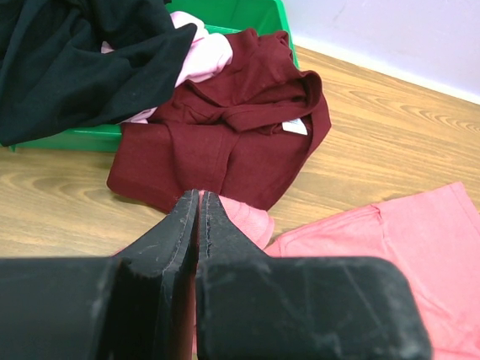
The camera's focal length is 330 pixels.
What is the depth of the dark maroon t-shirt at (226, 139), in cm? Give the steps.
Real size ≈ 20.5 cm
Opposite edges: (151, 205), (306, 71)
Size in pixels = √((306 − 151)² + (205 − 71)²) = 205 px
Distance from the camera = focal length × real size ÷ size in pixels = 330 × 20.5 ÷ 205 = 33.0 cm
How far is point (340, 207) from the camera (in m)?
0.400
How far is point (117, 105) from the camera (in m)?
0.272
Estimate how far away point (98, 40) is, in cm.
31.1
